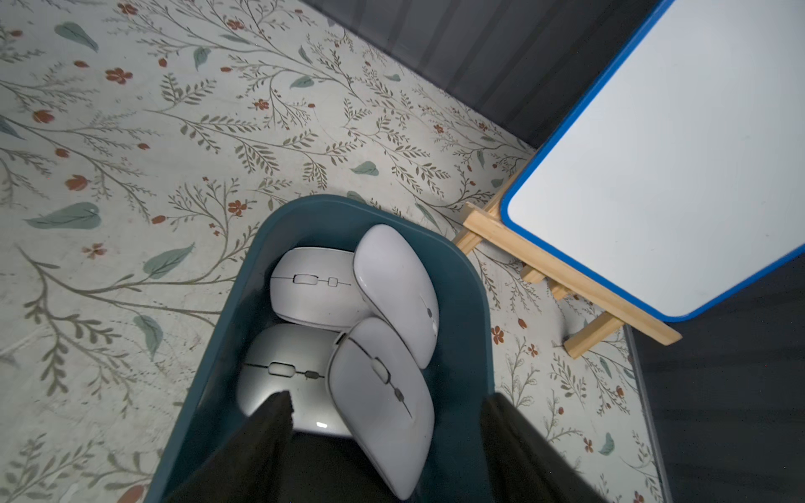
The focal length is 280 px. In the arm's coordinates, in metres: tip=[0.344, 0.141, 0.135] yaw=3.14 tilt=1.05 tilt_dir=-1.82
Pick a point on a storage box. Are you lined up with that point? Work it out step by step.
Storage box: pixel (320, 221)
Where the gripper would land, going straight down: (339, 413)
Gap right in the picture ≈ -0.025 m
Gap up in the picture ≈ 0.112 m
Picture right, in the arm's axes = (cos(yaw), sin(yaw)) = (cos(3.14), sin(3.14)) = (-1.000, 0.002)
Picture up, in the arm's axes = (-sin(yaw), cos(yaw)) = (-0.002, -1.000)
Move = gap right × picture right + gap up × picture up = -0.025 × (-1.000, 0.002) + 0.112 × (-0.002, -1.000) = (0.025, -0.112) m
Target = tip + move = (0.344, 0.141) + (0.025, -0.112) = (0.369, 0.029) m
Distance to move = √(0.025² + (-0.112)²) = 0.115 m
Lined up (within 0.02 m)? 0.115 ≥ 0.02, so no
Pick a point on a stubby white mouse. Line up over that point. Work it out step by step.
Stubby white mouse: pixel (392, 276)
Where the gripper would land, going straight down: (339, 413)
Gap right in the picture ≈ 0.025 m
Gap up in the picture ≈ 0.075 m
Picture right, in the arm's axes = (cos(yaw), sin(yaw)) = (cos(3.14), sin(3.14)) = (-1.000, 0.002)
Picture up, in the arm's axes = (-sin(yaw), cos(yaw)) = (-0.002, -1.000)
Move = gap right × picture right + gap up × picture up = 0.025 × (-1.000, 0.002) + 0.075 × (-0.002, -1.000) = (-0.025, -0.075) m
Target = tip + move = (0.344, 0.141) + (-0.025, -0.075) = (0.319, 0.066) m
Distance to move = √((-0.025)² + (-0.075)²) = 0.079 m
Lined up before the move (within 0.02 m)? 0.079 ≥ 0.02, so no
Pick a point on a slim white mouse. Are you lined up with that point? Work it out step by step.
Slim white mouse: pixel (375, 381)
Where the gripper would land, going straight down: (339, 413)
Gap right in the picture ≈ 0.021 m
Gap up in the picture ≈ 0.016 m
Picture right, in the arm's axes = (cos(yaw), sin(yaw)) = (cos(3.14), sin(3.14)) = (-1.000, 0.002)
Picture up, in the arm's axes = (-sin(yaw), cos(yaw)) = (-0.002, -1.000)
Move = gap right × picture right + gap up × picture up = 0.021 × (-1.000, 0.002) + 0.016 × (-0.002, -1.000) = (-0.021, -0.016) m
Target = tip + move = (0.344, 0.141) + (-0.021, -0.016) = (0.323, 0.125) m
Distance to move = √((-0.021)² + (-0.016)²) = 0.026 m
Lined up (within 0.02 m)? 0.026 ≥ 0.02, so no
